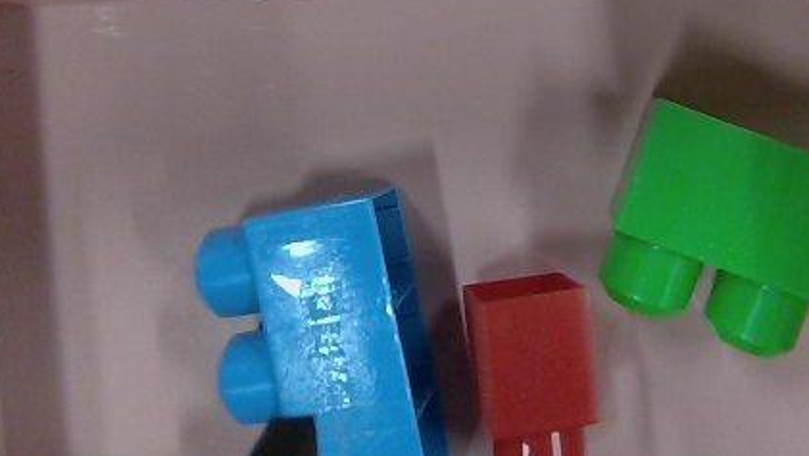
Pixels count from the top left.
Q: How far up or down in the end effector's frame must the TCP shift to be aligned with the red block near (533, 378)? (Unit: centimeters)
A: 2.4 down
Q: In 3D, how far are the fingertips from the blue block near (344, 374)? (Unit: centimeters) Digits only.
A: 10.4
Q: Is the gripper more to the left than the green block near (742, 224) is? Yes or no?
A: yes
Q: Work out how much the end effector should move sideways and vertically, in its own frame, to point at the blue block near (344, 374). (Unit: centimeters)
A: 5.9 to the left, 2.3 down
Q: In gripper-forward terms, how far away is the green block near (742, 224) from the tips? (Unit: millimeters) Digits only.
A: 81
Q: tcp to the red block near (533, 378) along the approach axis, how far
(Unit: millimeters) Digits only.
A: 81
